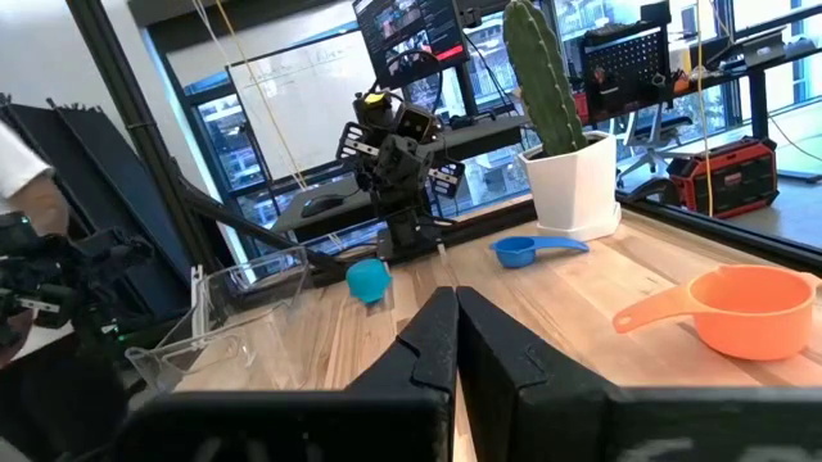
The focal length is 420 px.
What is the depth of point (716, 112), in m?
3.26
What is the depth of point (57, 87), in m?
2.82
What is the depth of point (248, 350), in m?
0.44
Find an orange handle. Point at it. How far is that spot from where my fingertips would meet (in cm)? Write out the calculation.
Where the fingertips would meet: pixel (457, 304), depth ≈ 10.9 cm
Orange handle: pixel (669, 303), depth ≈ 34.8 cm
Forward = object depth − fingertip depth = 34.8 − 10.9 = 23.9 cm
Right of the fingertips ≈ 20.1 cm
Down from the fingertips ≈ 4.0 cm
Distance = √(forward² + right² + down²) = √(23.9² + 20.1² + 4.0²) = 31.5 cm
